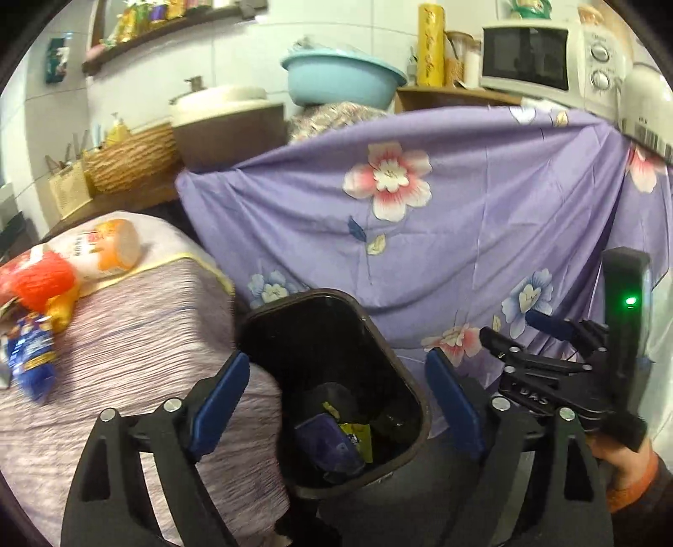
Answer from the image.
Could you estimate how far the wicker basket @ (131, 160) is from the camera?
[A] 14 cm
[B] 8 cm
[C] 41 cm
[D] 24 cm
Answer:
[C]
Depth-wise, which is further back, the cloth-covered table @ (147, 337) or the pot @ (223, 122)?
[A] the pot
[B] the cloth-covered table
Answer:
[A]
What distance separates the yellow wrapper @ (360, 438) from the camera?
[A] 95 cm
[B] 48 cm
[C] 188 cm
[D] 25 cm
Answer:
[B]
